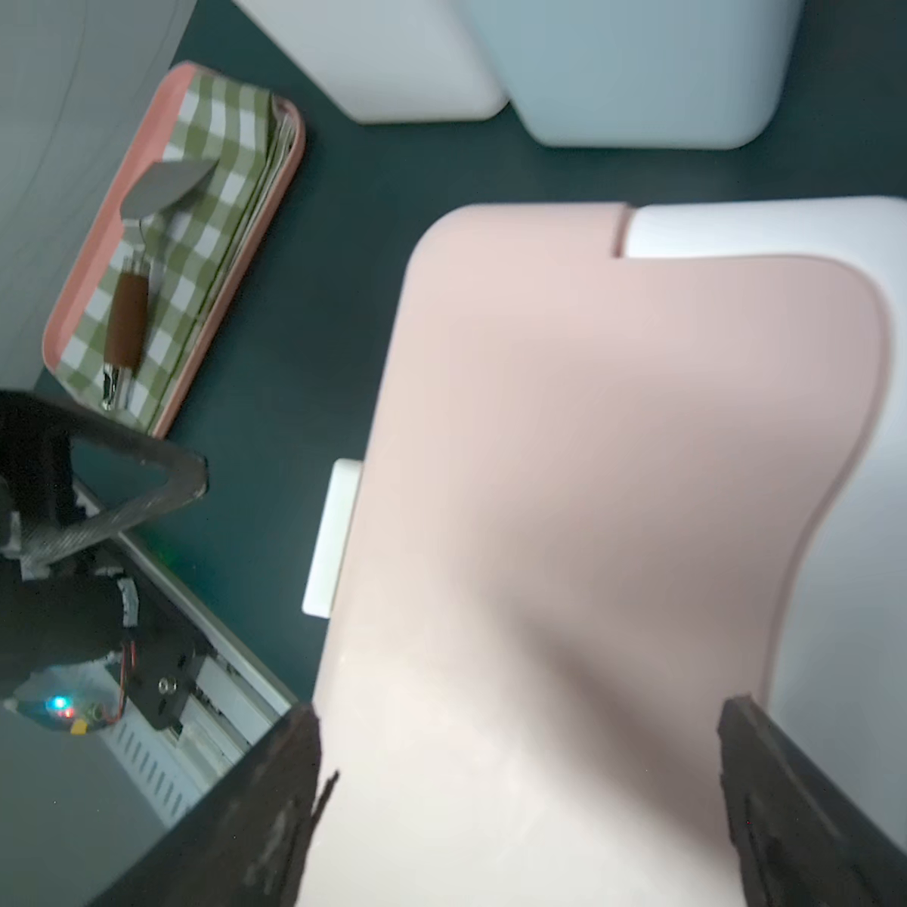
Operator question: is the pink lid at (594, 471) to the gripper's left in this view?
No
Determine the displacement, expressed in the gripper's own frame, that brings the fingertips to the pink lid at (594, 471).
Right by 0.9 inches, up by 0.8 inches, forward by 2.2 inches
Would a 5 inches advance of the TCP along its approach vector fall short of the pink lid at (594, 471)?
No
